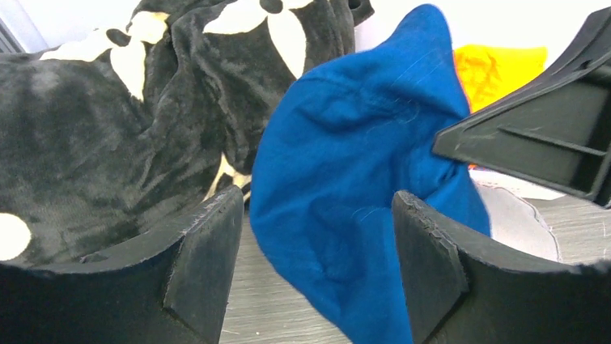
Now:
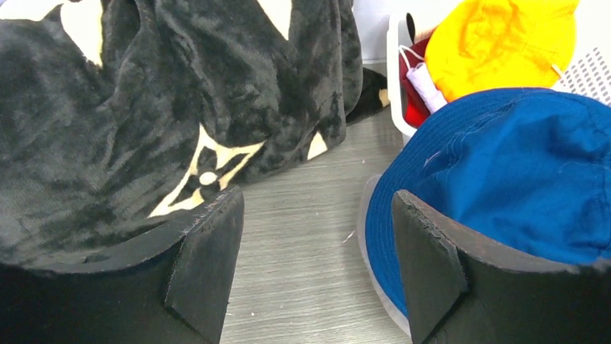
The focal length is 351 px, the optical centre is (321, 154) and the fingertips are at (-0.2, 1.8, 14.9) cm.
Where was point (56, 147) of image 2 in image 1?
[102, 169]
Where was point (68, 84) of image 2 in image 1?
[116, 115]
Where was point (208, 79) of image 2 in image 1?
[232, 114]
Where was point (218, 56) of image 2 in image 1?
[242, 95]
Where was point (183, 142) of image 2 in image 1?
[206, 168]
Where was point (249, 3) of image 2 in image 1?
[270, 52]
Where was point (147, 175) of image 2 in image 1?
[173, 196]
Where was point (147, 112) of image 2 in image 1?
[180, 141]
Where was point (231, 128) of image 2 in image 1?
[248, 157]
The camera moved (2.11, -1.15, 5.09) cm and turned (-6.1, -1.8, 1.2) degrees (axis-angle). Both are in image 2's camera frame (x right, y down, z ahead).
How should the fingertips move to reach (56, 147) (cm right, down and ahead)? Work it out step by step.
Same point in image 1: (102, 169)
Lens distortion: small
Corrected for the turn = (102, 169) rotated by (6.1, 1.8, -1.2) degrees = (117, 136)
Shift in x = 117 - 56 = 61 px
Pixels from centre = 117 - 321 = -204 px
Depth = (focal length * move right - pixels from centre * move ahead) / shift = (351 * 2.11 - (-204) * 5.09) / 61 = (740.61 - (-1038.36)) / 61 = 1778.97 / 61 = 29.2 cm
Right of the camera ≈ -22.4 cm
Down from the camera ≈ -0.6 cm
Offset = (right, down, depth) - fingertips = (-22.4, -0.6, 29.2) - (-0.2, 1.8, 14.9) = (-22.2, -2.4, 14.3) cm
Between the fingers? no
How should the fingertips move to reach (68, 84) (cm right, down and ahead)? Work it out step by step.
Same point in image 1: (116, 115)
Lens distortion: small
Corrected for the turn = (116, 115) rotated by (6.1, 1.8, -1.2) degrees = (126, 82)
Shift in x = 126 - 68 = 58 px
Pixels from centre = 126 - 321 = -195 px
Depth = (focal length * move right - pixels from centre * move ahead) / shift = (351 * 2.11 - (-195) * 5.09) / 58 = (740.61 - (-992.55)) / 58 = 1733.16 / 58 = 29.9 cm
Right of the camera ≈ -21.9 cm
Down from the camera ≈ -6.0 cm
Offset = (right, down, depth) - fingertips = (-21.9, -6.0, 29.9) - (-0.2, 1.8, 14.9) = (-21.7, -7.8, 15.0) cm
Between the fingers? no
